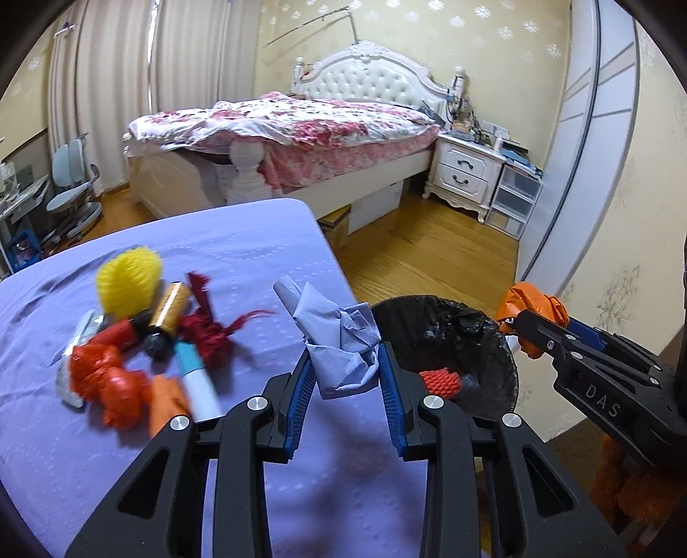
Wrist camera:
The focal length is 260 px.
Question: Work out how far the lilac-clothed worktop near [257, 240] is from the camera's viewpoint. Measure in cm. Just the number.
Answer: 28.4

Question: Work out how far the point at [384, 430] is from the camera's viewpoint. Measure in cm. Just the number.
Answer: 14.6

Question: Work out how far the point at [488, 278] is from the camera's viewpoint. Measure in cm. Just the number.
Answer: 129.6

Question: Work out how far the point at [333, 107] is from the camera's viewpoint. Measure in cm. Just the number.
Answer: 154.3

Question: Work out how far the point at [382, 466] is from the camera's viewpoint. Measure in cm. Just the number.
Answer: 12.9

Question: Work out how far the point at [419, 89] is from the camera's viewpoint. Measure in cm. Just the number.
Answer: 175.5

